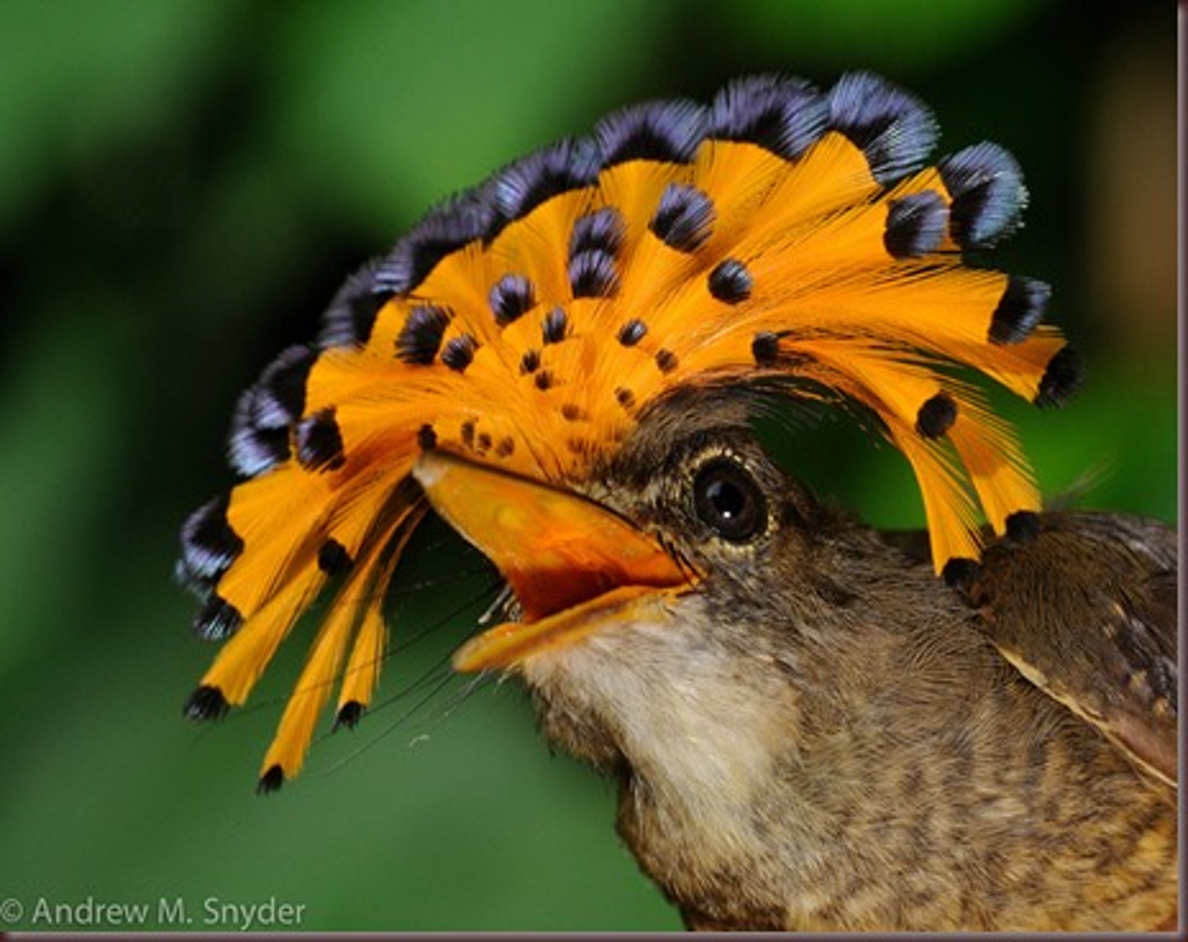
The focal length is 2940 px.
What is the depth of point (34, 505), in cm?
21.7
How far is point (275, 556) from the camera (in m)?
0.189
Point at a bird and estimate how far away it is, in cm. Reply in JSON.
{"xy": [715, 541], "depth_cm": 19.2}
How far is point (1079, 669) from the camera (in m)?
0.199
